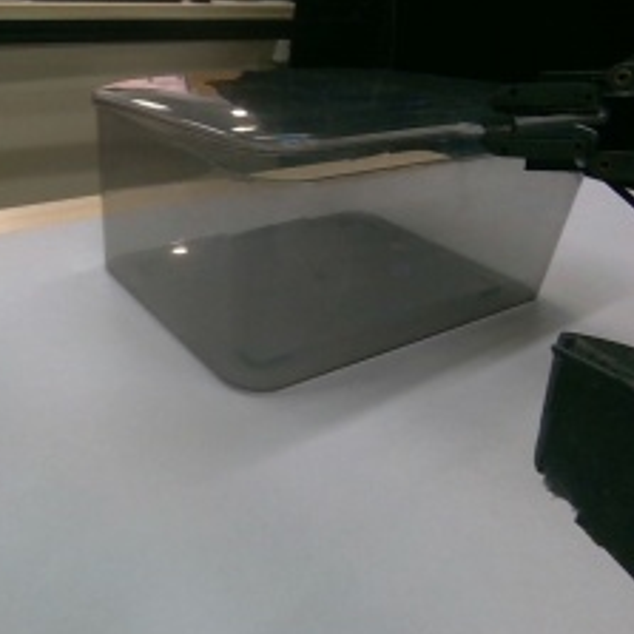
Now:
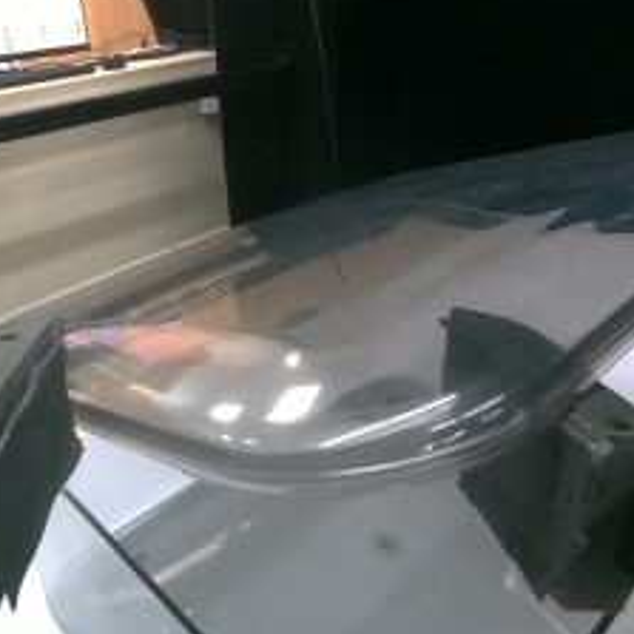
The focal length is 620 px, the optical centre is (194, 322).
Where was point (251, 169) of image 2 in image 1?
hidden
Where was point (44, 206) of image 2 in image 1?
hidden
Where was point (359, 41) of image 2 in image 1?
[431, 11]
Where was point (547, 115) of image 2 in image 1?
hidden
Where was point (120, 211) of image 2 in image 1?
hidden
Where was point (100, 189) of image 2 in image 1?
hidden
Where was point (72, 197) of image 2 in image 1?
hidden
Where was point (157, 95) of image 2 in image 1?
[235, 27]
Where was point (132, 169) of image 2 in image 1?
hidden
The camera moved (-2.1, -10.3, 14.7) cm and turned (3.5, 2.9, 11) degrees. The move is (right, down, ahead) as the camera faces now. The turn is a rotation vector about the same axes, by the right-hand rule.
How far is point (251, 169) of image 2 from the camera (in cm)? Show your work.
Same point in image 1: hidden, so can't triangulate
Depth ≈ 139.3 cm
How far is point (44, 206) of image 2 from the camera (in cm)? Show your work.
Same point in image 1: hidden, so can't triangulate
Depth ≈ 148.1 cm
